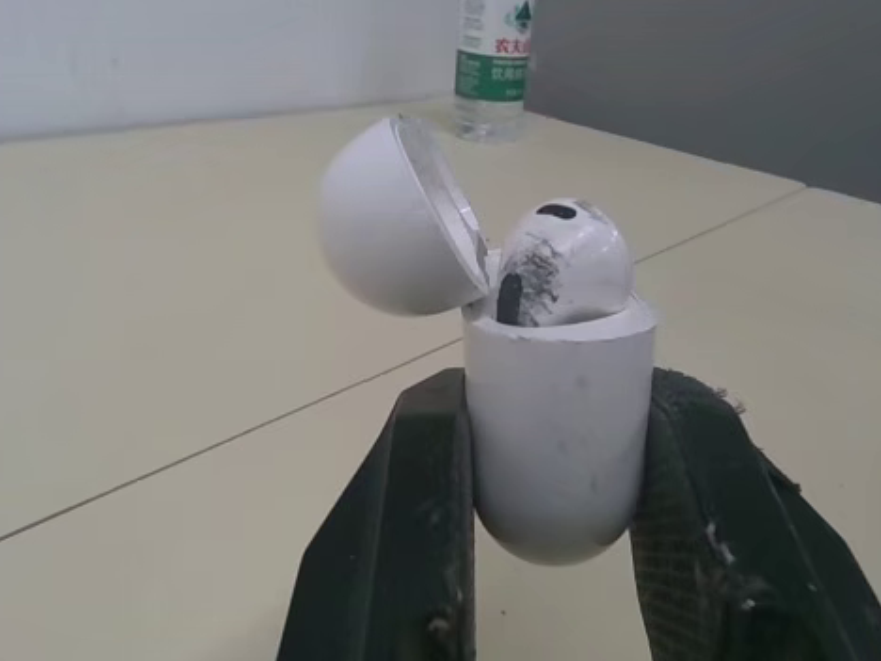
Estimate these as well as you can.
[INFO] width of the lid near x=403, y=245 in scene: 16 mm
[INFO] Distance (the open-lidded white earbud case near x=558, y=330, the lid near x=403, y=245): 17 mm
